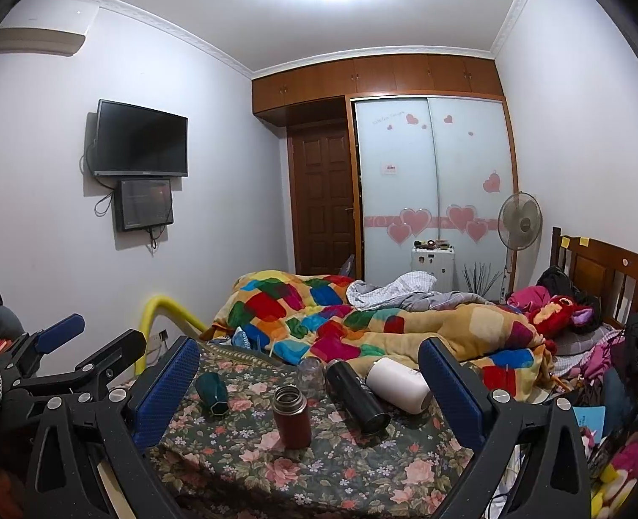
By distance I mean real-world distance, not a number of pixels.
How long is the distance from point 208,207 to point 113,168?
944 millimetres

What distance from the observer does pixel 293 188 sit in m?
3.22

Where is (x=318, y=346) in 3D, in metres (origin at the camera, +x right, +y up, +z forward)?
(-0.001, -0.294, 0.858)

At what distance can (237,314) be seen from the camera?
1065mm

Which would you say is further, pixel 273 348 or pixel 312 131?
pixel 312 131

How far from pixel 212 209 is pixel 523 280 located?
108.05 inches

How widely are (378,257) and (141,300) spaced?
1992 mm

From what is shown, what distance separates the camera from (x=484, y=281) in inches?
81.43

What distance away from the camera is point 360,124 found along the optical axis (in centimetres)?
223.5

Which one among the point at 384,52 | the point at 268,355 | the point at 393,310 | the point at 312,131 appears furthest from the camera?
the point at 312,131

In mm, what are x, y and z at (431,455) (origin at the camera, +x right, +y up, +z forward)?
(207, -345, 337)

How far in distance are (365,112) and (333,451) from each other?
2554mm

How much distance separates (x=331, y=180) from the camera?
3.04m

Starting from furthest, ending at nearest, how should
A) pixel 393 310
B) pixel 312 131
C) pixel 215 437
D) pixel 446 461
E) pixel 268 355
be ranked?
pixel 312 131 → pixel 393 310 → pixel 268 355 → pixel 215 437 → pixel 446 461

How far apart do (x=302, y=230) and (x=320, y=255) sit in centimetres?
39.3

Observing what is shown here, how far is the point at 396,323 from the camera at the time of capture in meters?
0.97

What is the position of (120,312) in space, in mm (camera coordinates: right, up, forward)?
(-1125, -297, 1151)

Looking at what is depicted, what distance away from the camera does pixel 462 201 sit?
2064 millimetres

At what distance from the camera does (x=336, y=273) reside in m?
3.23

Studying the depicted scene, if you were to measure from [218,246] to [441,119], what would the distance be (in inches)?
90.61

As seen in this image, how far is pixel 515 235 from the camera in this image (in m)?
1.50

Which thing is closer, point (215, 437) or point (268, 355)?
point (215, 437)

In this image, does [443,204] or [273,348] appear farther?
[443,204]
